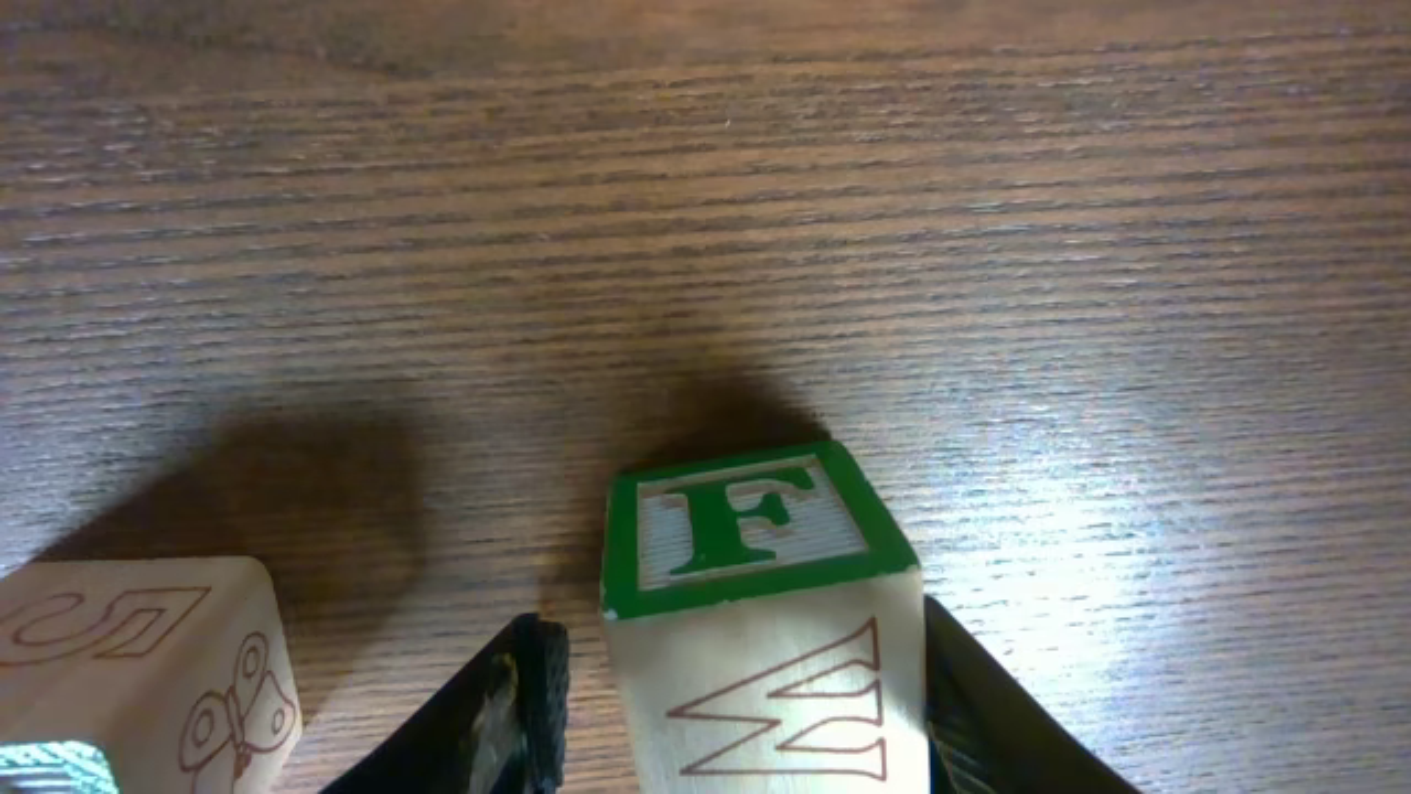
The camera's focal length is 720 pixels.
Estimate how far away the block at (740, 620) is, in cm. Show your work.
Real size ≈ 2.9 cm
Edges: (608, 625), (923, 614)
Size in pixels = √((923 - 608)² + (625 - 614)²) = 315 px
Depth = focal length · real size / size in pixels = 720 · 2.9 / 315 = 6.6 cm
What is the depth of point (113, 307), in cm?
8.0
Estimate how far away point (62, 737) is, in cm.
6.4
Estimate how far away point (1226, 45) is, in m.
0.081
